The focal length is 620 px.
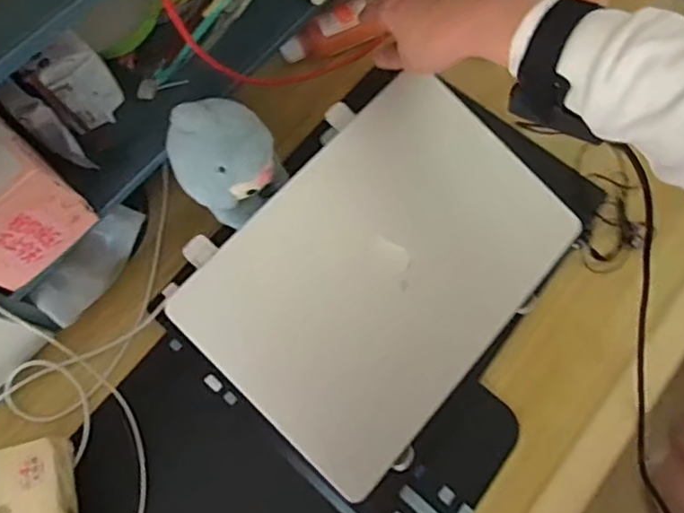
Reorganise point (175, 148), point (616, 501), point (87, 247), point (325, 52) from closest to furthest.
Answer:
point (175, 148)
point (87, 247)
point (325, 52)
point (616, 501)

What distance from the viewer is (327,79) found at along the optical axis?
2.204 ft

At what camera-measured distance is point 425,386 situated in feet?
1.858

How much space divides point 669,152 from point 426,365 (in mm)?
306

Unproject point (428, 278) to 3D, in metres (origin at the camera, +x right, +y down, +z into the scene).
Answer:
(0.082, 0.016, 0.594)

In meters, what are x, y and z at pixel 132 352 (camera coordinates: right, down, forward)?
(-0.186, 0.079, 0.576)

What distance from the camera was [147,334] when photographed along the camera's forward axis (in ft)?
1.901

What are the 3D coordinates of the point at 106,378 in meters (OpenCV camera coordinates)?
(-0.202, 0.098, 0.563)

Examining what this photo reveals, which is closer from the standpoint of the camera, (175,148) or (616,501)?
(175,148)

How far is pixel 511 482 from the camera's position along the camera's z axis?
0.561 meters

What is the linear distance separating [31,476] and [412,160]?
0.408 m

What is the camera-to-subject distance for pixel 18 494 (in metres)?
0.497

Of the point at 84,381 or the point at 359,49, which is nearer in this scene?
the point at 84,381

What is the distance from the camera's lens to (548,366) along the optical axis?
22.70 inches

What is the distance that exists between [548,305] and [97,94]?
0.433 m

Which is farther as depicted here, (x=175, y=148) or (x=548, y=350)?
(x=548, y=350)

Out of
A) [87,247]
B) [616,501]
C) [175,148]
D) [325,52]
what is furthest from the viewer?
[616,501]

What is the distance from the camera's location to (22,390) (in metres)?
0.587

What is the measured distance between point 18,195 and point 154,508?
290 mm

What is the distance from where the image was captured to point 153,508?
0.558 metres

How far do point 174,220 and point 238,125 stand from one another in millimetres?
171

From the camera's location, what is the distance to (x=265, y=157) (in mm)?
496

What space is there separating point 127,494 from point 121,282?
0.176 metres
